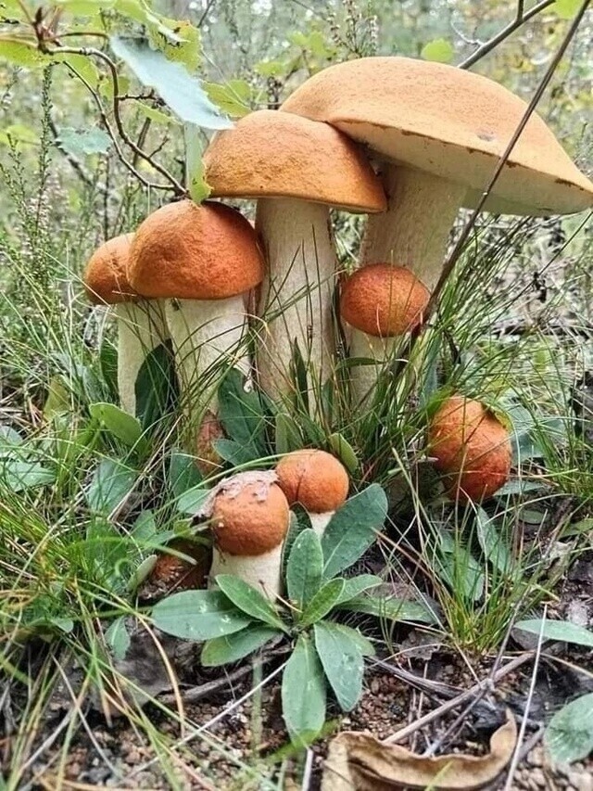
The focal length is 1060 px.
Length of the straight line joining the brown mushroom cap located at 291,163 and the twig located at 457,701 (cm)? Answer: about 23.3 cm
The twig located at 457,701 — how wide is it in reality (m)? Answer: about 0.003 m
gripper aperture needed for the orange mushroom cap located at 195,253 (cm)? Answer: about 5.8 cm
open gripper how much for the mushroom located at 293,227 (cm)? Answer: about 7.9 cm
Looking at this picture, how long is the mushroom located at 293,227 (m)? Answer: about 0.125 m
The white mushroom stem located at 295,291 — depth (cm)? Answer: about 52.5 cm
